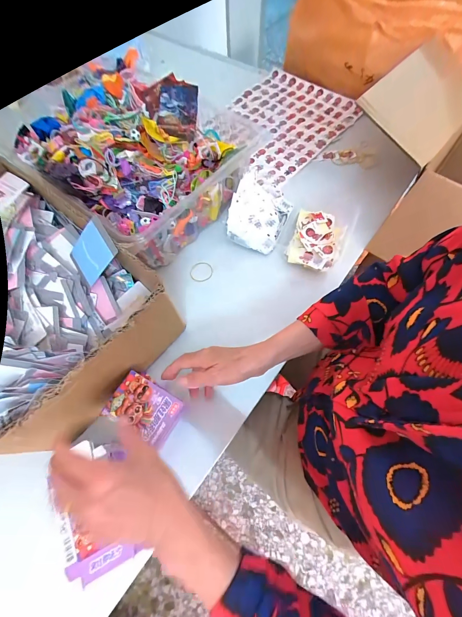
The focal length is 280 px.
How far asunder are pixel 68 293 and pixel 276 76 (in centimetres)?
89.5

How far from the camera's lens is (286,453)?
0.461 m

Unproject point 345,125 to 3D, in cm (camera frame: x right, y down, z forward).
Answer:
(29.8, -47.4, 72.2)

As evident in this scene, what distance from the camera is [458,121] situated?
2.217ft

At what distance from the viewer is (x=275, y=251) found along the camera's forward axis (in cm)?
54.1

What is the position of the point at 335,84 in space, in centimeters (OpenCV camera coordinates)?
(29.3, -62.6, 77.8)

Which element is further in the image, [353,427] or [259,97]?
[259,97]

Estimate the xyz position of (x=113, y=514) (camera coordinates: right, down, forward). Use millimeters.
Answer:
(-100, 176, 237)

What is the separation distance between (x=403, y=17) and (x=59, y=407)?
100.0cm

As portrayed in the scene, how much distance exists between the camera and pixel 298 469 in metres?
0.443

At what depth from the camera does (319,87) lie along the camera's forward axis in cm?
79.9

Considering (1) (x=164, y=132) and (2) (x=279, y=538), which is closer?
(1) (x=164, y=132)

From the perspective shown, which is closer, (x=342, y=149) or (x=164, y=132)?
(x=164, y=132)

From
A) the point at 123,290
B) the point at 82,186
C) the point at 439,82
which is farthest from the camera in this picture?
the point at 439,82

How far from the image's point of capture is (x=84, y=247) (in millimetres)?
394

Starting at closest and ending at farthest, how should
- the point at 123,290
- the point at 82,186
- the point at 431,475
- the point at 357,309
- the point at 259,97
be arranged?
1. the point at 431,475
2. the point at 357,309
3. the point at 123,290
4. the point at 82,186
5. the point at 259,97

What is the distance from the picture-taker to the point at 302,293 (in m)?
0.523

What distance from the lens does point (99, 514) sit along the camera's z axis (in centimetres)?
23.7

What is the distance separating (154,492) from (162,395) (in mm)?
134

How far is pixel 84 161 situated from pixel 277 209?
367mm

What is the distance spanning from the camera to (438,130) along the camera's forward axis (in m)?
0.677

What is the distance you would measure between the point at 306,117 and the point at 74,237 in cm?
68.2

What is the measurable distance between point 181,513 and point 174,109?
656 millimetres
